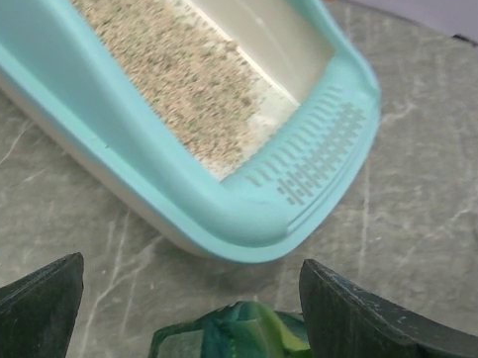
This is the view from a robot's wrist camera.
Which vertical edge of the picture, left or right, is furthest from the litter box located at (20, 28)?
right
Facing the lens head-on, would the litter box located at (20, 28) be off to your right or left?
right
